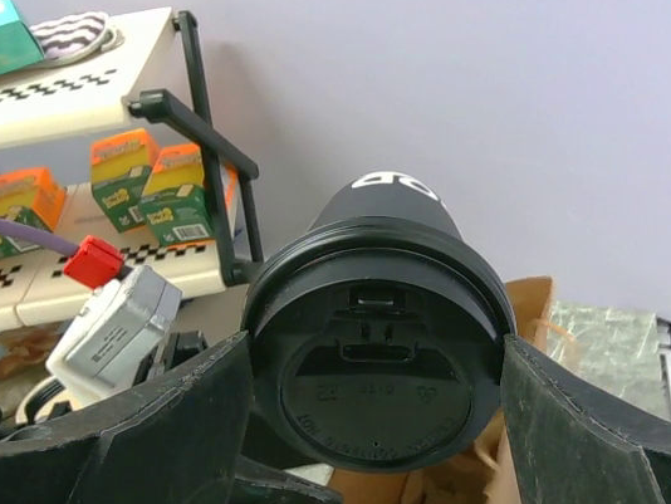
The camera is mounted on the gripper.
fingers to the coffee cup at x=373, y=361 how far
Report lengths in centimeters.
I'd put it at 0.6 centimeters.
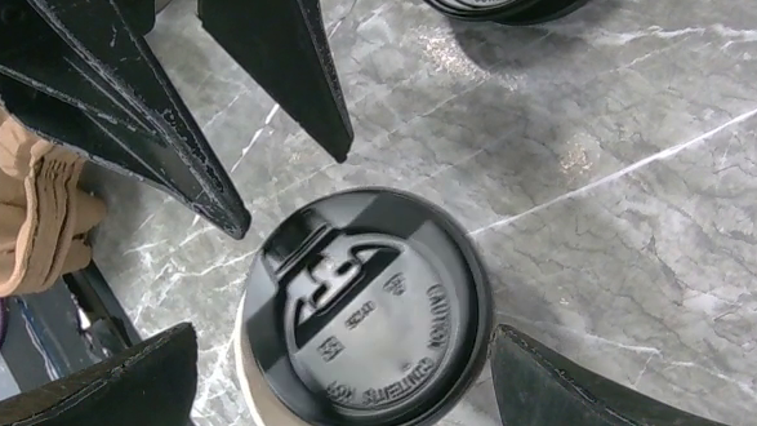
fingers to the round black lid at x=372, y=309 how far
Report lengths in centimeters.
I'd put it at 2.1 centimeters.
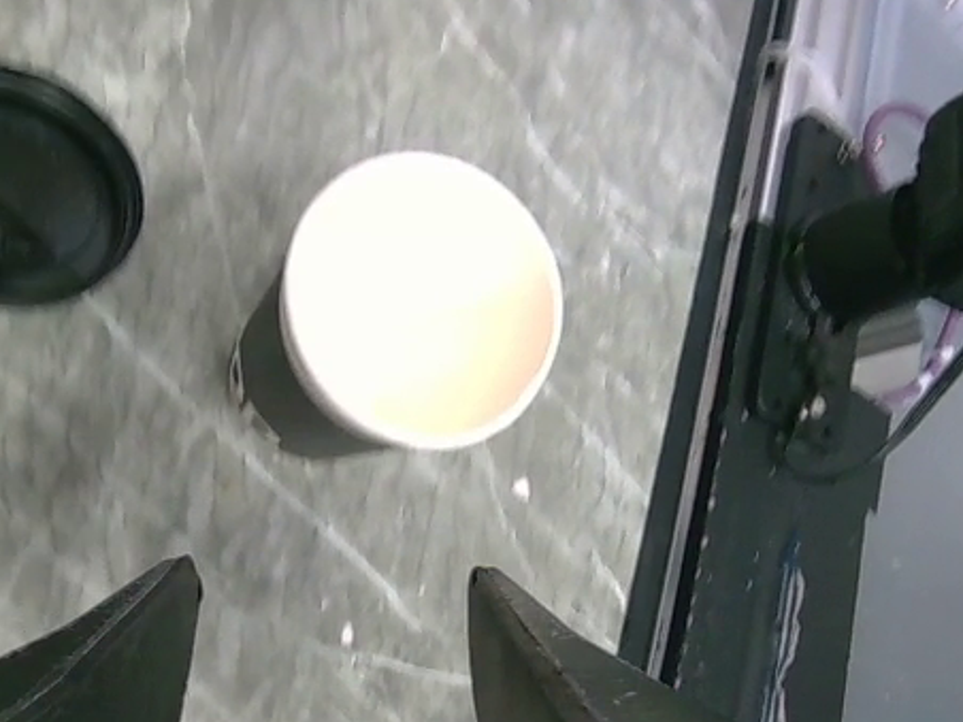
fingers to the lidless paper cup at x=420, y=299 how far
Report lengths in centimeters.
I'd put it at 12.6 centimeters.
